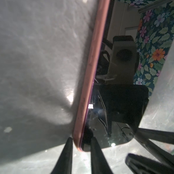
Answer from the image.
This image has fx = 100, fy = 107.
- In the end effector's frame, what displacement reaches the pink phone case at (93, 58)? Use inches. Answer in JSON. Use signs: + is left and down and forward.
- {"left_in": -0.4, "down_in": -2.8, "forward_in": 0.5}
